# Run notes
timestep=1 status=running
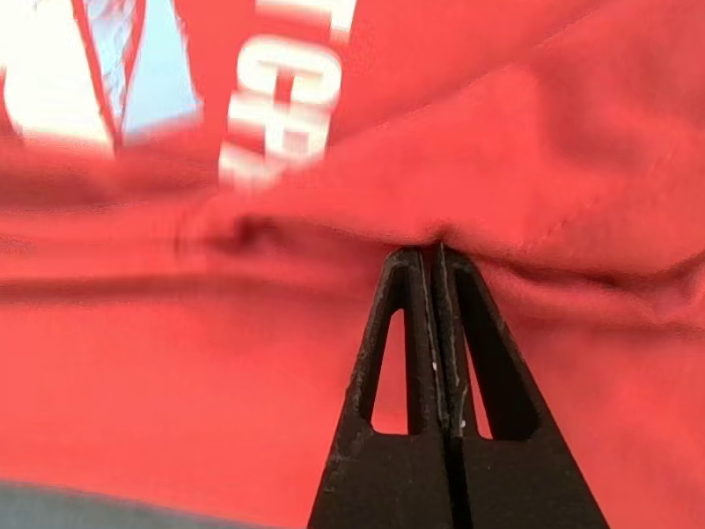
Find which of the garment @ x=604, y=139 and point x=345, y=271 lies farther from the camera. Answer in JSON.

{"result": "point x=345, y=271"}

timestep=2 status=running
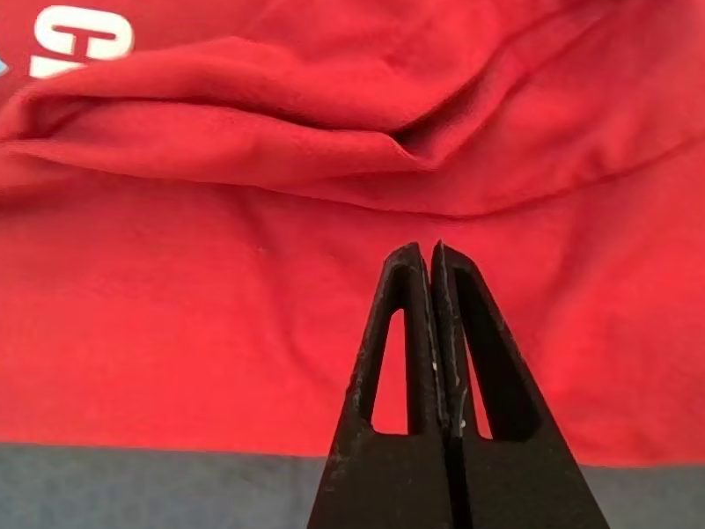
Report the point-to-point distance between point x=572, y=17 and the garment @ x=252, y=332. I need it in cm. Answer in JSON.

{"result_cm": 12.1}

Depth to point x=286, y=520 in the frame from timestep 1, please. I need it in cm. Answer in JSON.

{"result_cm": 14.8}

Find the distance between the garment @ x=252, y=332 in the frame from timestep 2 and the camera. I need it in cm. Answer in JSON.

{"result_cm": 15.4}

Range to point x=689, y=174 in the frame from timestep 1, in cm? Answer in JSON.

{"result_cm": 10.6}

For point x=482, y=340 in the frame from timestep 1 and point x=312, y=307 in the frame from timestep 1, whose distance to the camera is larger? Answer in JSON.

{"result": "point x=312, y=307 in the frame from timestep 1"}

